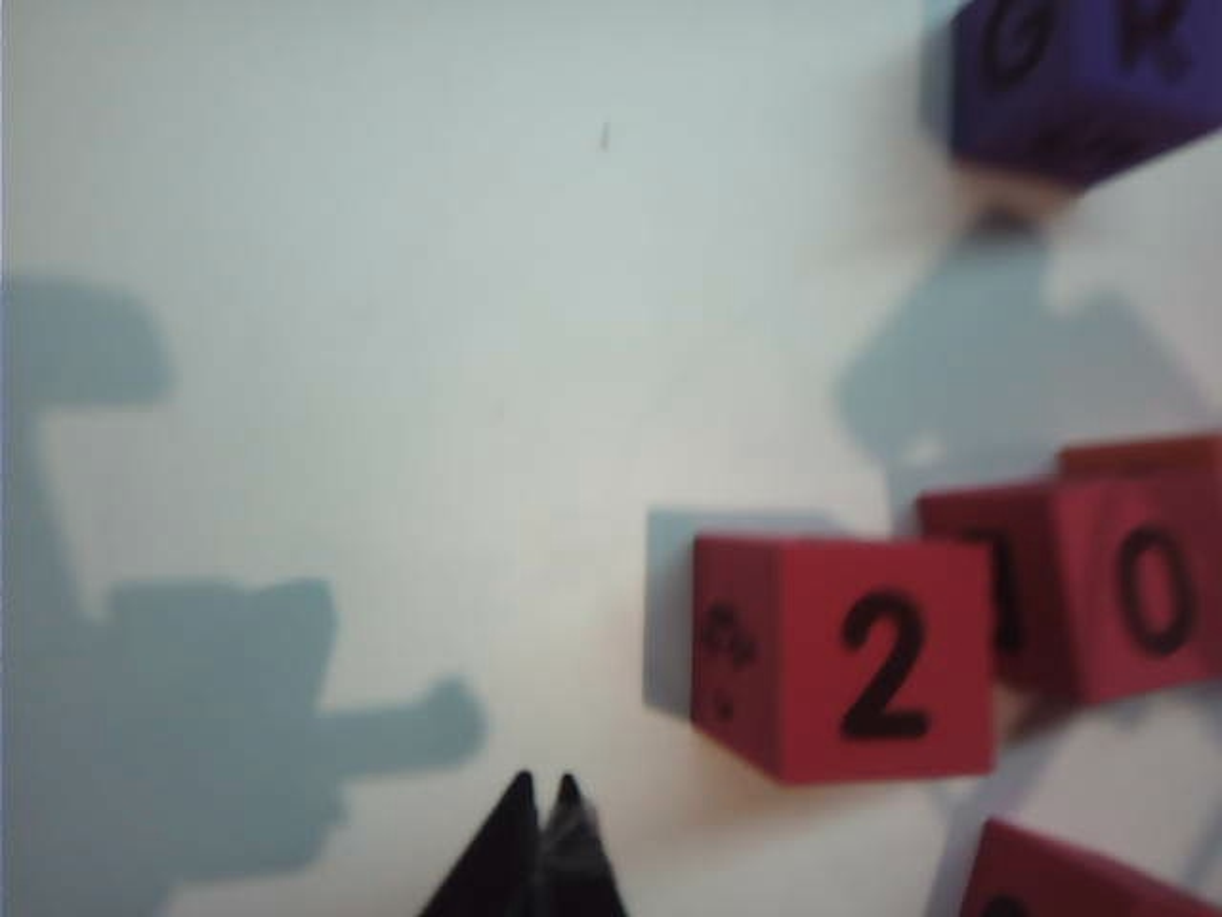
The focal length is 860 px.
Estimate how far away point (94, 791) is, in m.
0.18
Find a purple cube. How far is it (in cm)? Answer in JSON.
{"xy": [1075, 90], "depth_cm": 21.5}
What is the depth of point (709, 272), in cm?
23.4
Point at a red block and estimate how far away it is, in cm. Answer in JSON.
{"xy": [842, 667], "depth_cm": 17.9}
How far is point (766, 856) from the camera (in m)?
0.23
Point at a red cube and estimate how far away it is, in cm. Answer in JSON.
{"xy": [1028, 874], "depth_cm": 22.5}
